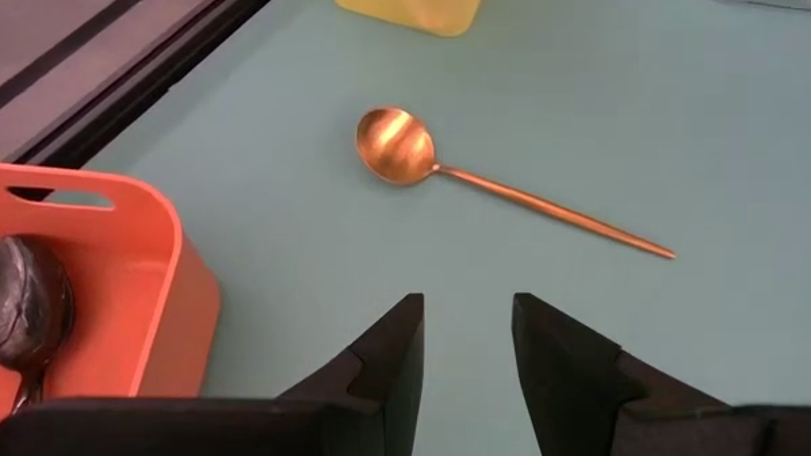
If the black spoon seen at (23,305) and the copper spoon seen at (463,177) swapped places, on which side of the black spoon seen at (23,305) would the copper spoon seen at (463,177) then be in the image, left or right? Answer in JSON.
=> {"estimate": "left"}
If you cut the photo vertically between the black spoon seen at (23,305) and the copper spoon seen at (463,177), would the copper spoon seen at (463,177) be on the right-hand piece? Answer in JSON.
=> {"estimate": "yes"}
